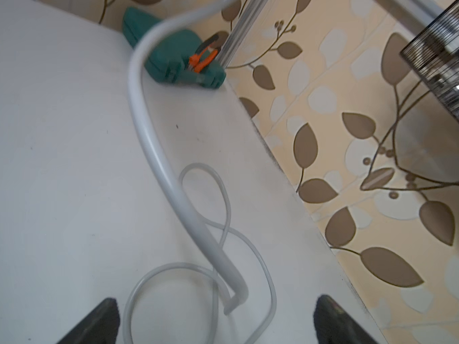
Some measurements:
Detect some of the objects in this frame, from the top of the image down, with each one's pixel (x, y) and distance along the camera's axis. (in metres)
1. green plastic case: [167, 63], 0.514 m
2. orange scissors: [195, 64], 0.590 m

